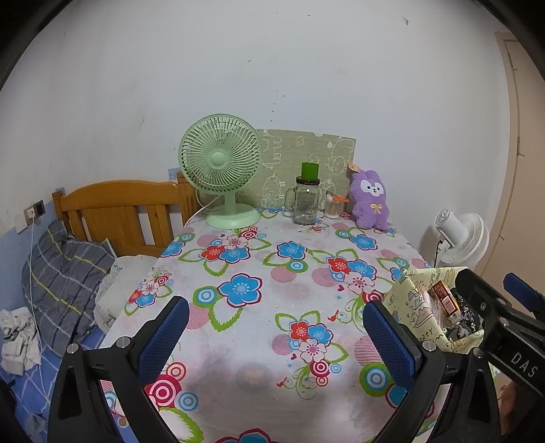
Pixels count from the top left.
the purple plush rabbit located at (x=371, y=201) range from camera	62.8 cm.
the patterned board located at (x=292, y=154) range from camera	68.3 cm.
the yellow cartoon-print box located at (x=414, y=306) range from camera	23.8 cm.
the green desk fan located at (x=223, y=170) range from camera	48.5 cm.
the spot at (x=425, y=288) range from camera	29.4 cm.
the small orange-lidded jar located at (x=333, y=205) range from camera	68.3 cm.
the flowered table located at (x=272, y=272) depth	43.4 cm.
the wooden headboard located at (x=119, y=211) z distance from camera	72.5 cm.
